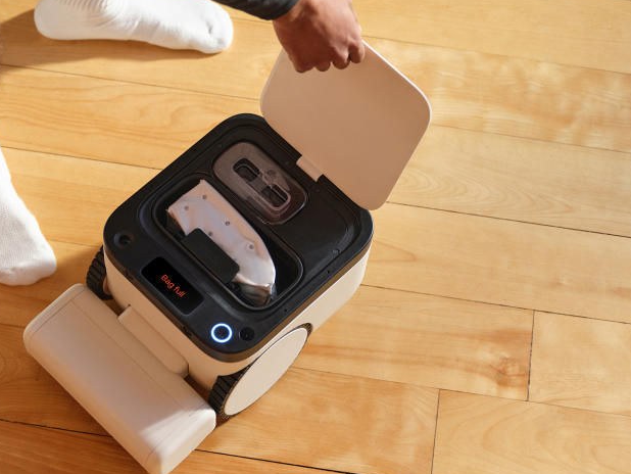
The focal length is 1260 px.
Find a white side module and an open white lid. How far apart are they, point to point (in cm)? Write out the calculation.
White side module: at (119, 380), depth ≈ 132.3 cm
Open white lid: at (348, 123), depth ≈ 126.4 cm
Difference in the image plane ≈ 35.1 cm
Depth difference = 132.3 − 126.4 = 5.9 cm
Total distance = √(difference in the image plane² + depth difference²) = √(35.1² + 5.9²) = 35.6 cm
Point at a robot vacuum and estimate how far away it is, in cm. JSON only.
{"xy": [232, 259], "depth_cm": 127.5}
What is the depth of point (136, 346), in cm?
133.3
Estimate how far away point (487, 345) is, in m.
1.469
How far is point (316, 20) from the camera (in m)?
1.150
